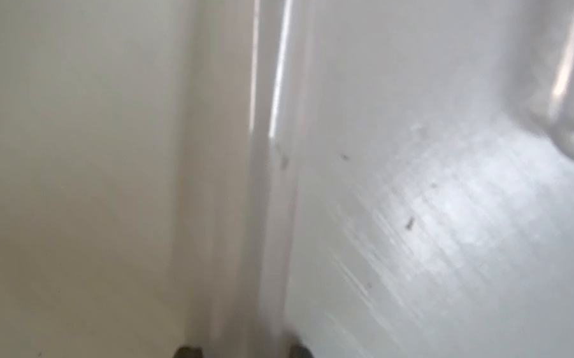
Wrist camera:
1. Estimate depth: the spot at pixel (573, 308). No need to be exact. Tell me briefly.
The depth of the spot at pixel (573, 308) is 96 mm.
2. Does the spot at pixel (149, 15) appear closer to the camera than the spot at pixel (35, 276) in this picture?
Yes.
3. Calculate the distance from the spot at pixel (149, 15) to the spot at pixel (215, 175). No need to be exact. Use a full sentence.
Going straight from the spot at pixel (149, 15) to the spot at pixel (215, 175) covers 31 mm.
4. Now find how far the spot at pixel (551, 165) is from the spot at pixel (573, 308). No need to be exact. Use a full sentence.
The spot at pixel (551, 165) lies at a distance from the spot at pixel (573, 308) of about 30 mm.
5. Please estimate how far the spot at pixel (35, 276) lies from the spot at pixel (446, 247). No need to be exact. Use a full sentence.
The spot at pixel (446, 247) lies at a distance from the spot at pixel (35, 276) of about 88 mm.
